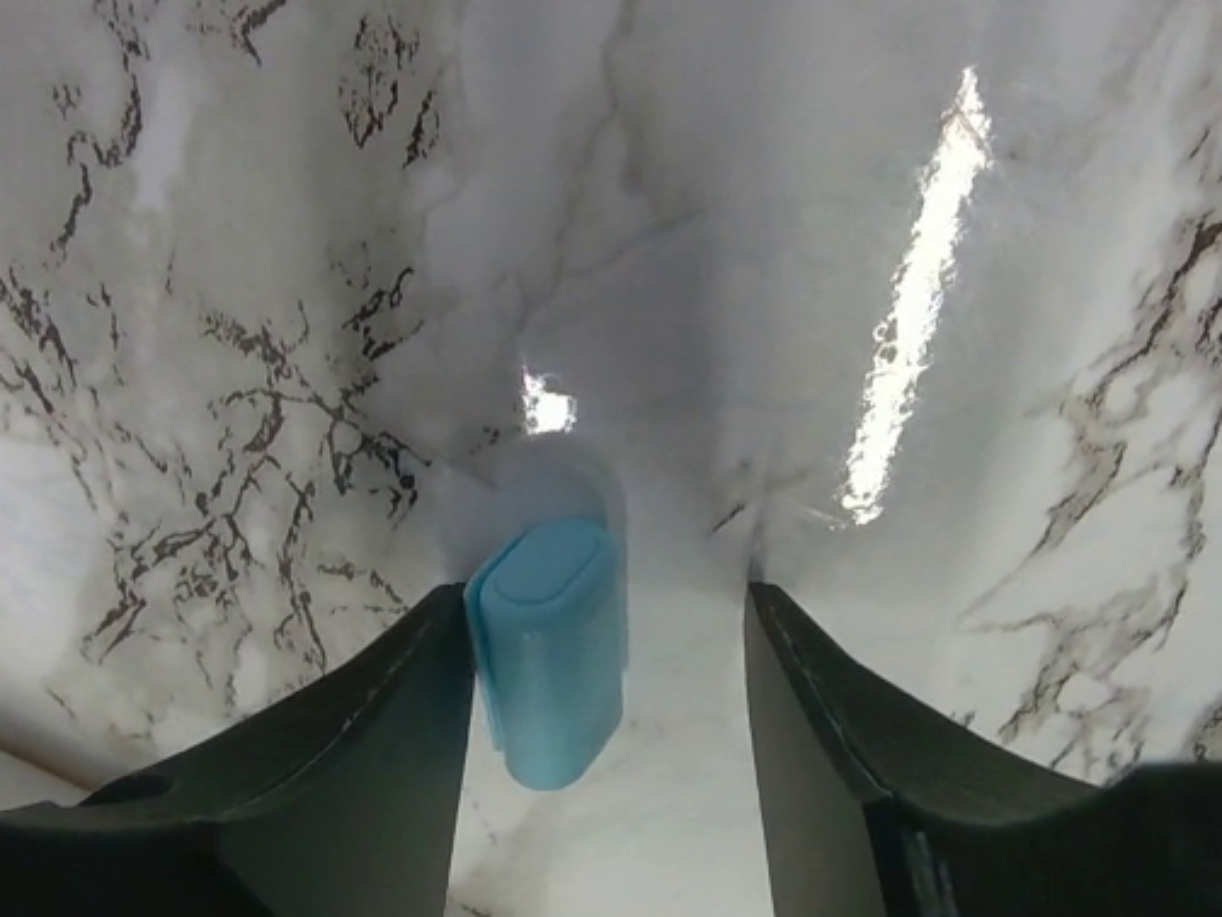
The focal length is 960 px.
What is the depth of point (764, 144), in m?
0.109
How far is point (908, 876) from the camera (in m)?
0.056
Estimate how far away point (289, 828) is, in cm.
7.0
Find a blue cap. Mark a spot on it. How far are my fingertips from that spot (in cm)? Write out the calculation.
Where the fingertips would meet: pixel (610, 612), depth ≈ 14.9 cm
Blue cap: pixel (549, 619), depth ≈ 12.9 cm
Forward = object depth - fingertip depth = 12.9 - 14.9 = -2.0 cm
Right of the fingertips ≈ -0.7 cm
Down from the fingertips ≈ -0.1 cm
Straight-line distance = √(forward² + right² + down²) = √((-2.0)² + (-0.7)² + (-0.1)²) = 2.1 cm
